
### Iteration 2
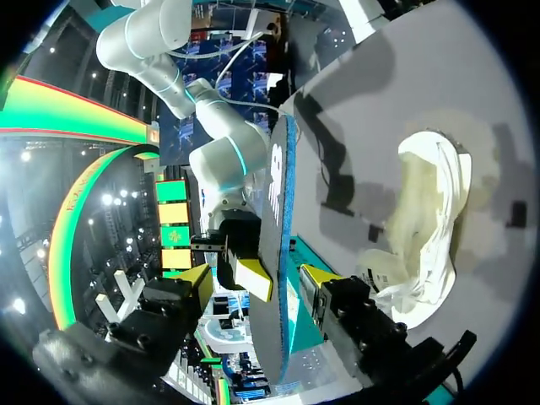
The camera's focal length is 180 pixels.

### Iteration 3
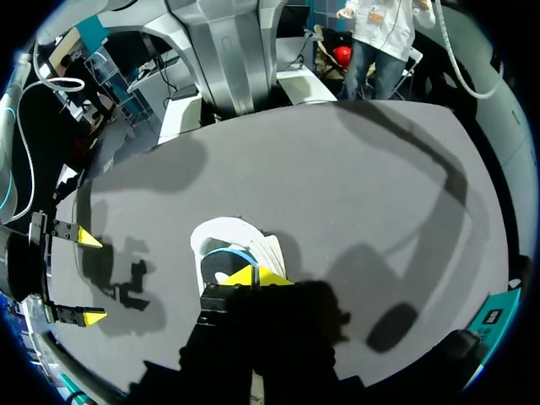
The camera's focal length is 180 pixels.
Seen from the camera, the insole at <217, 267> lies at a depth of 0.14 metres.
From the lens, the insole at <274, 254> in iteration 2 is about 0.11 metres away.
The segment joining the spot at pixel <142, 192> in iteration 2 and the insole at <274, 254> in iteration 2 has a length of 8.14 metres.
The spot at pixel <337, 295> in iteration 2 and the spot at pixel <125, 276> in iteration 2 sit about 6.49 metres from each other.
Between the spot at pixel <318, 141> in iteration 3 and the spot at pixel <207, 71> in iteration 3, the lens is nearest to the spot at pixel <318, 141> in iteration 3.
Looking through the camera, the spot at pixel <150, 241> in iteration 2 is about 6.79 metres away.
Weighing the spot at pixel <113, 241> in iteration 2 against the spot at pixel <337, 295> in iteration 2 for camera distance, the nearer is the spot at pixel <337, 295> in iteration 2.
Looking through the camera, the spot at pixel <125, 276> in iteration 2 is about 4.12 metres away.
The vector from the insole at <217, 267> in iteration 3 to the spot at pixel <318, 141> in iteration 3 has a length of 0.27 metres.
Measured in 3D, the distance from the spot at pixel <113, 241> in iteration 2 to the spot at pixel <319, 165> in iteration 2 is 6.79 metres.
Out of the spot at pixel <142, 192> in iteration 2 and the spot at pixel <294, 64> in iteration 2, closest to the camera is the spot at pixel <294, 64> in iteration 2.
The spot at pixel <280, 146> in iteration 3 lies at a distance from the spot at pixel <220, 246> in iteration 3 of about 0.22 metres.
